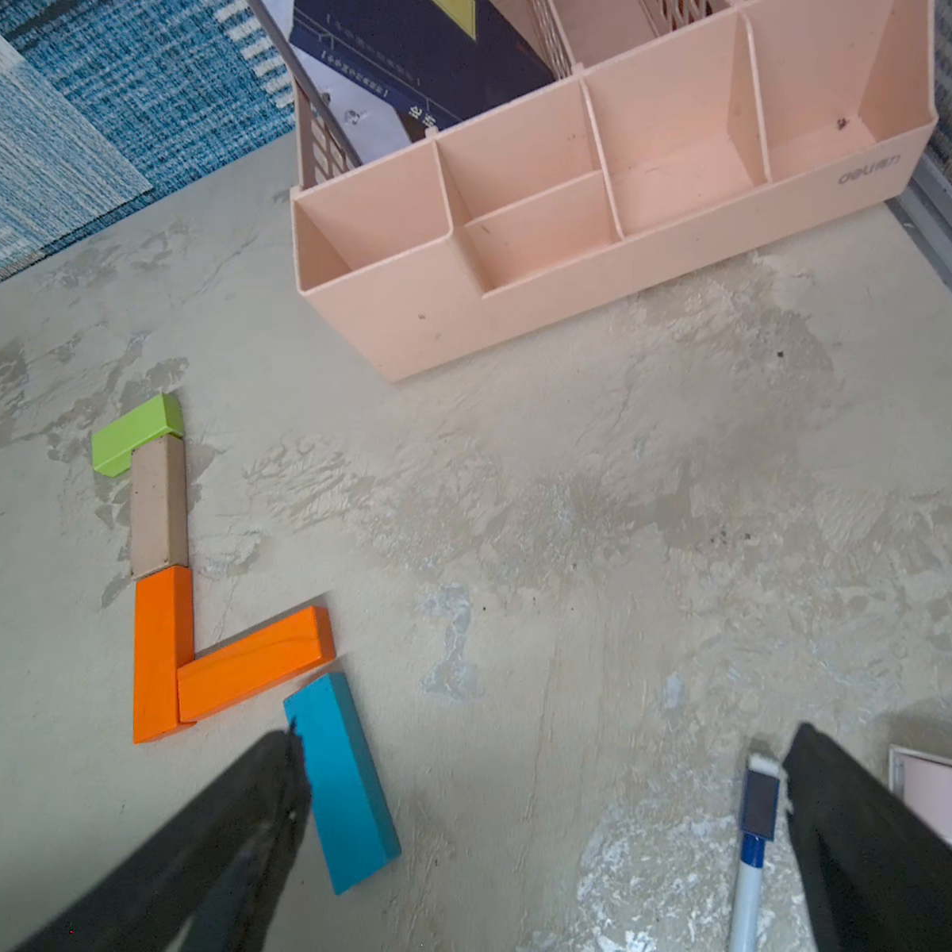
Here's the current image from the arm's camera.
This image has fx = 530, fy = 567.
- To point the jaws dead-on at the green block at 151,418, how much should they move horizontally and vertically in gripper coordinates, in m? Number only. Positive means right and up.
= [-0.279, -0.048]
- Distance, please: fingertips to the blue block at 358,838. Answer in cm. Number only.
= 21.2
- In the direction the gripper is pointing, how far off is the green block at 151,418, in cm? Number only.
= 28.8
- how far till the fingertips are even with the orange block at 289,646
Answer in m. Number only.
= 0.160
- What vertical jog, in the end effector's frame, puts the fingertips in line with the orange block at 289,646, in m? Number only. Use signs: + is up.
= -0.124
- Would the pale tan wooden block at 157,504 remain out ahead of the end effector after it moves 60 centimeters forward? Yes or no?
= No.
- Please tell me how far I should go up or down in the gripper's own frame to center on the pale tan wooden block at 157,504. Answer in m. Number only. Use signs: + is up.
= -0.086
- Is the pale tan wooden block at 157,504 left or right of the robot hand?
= left
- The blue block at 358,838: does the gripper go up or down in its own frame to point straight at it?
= down
